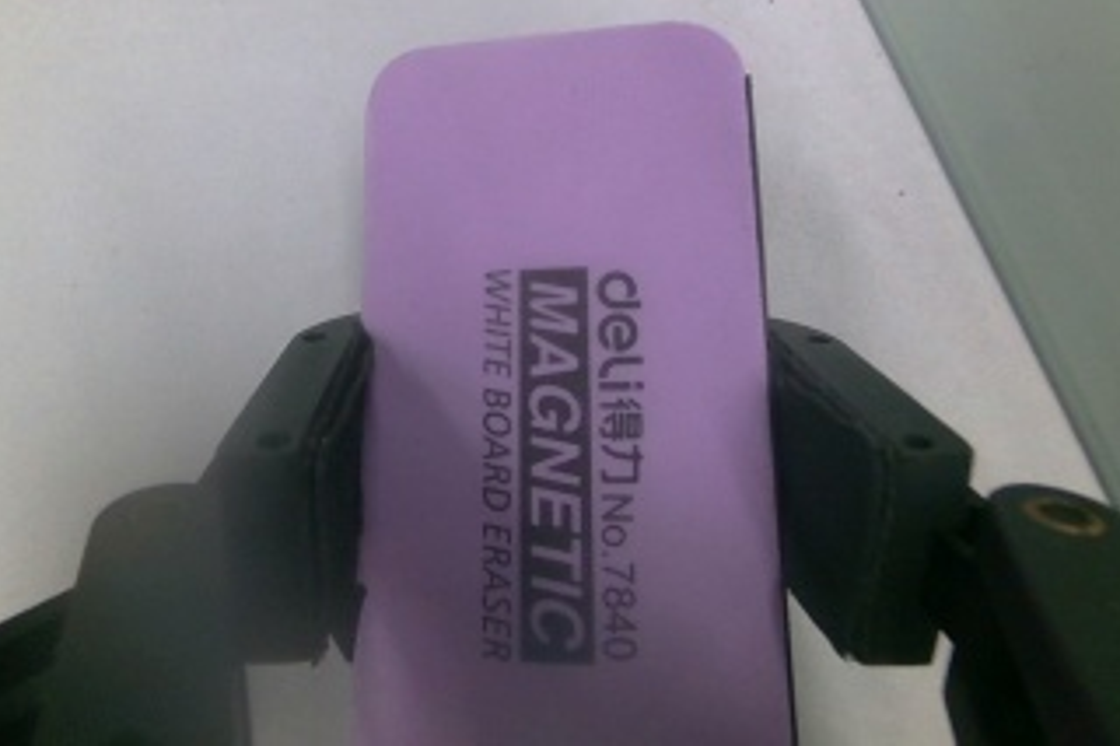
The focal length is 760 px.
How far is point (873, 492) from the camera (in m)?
0.07
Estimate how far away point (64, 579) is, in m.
0.12
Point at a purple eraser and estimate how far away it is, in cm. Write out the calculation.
Location: (575, 611)
Edge pixels: (372, 385), (764, 385)
Span in pixels = 764 − 372 = 392 px
Real span ≈ 4.2 cm
Depth = focal length × real span / span in pixels = 760 × 4.2 / 392 = 8.1 cm
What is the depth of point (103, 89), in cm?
14.6
